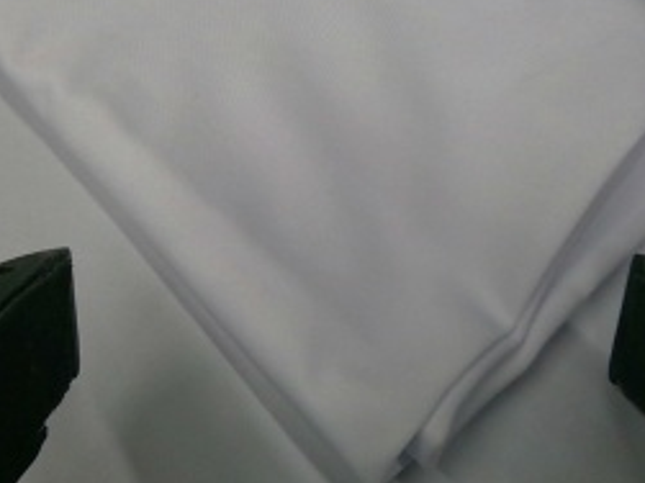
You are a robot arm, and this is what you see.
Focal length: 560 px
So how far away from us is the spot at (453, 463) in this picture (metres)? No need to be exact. About 0.10 m.
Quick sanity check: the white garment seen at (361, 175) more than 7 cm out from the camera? Yes.
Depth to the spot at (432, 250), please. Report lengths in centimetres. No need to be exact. About 11 cm.
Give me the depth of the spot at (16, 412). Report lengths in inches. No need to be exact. About 3 in.
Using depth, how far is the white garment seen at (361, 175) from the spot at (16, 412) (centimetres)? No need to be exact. About 8 cm.
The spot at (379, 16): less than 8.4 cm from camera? No.
